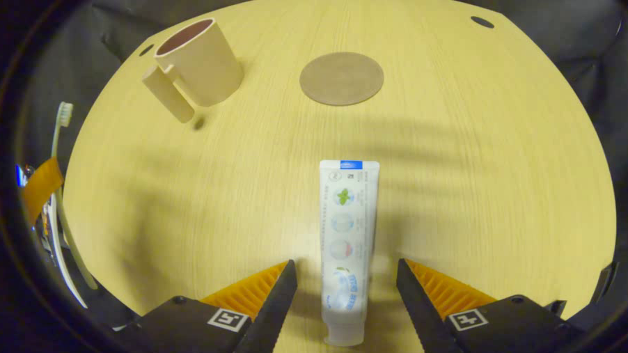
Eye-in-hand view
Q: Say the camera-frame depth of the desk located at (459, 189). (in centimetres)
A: Its depth is about 14.9 cm.
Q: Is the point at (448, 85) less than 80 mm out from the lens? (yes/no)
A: no
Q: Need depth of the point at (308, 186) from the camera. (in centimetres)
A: Approximately 17.3 cm.
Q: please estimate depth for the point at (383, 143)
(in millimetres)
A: 175 mm or so.
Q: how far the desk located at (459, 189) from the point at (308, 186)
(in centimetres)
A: About 12.0 cm apart.
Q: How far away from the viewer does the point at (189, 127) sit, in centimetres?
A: Roughly 22.3 cm.
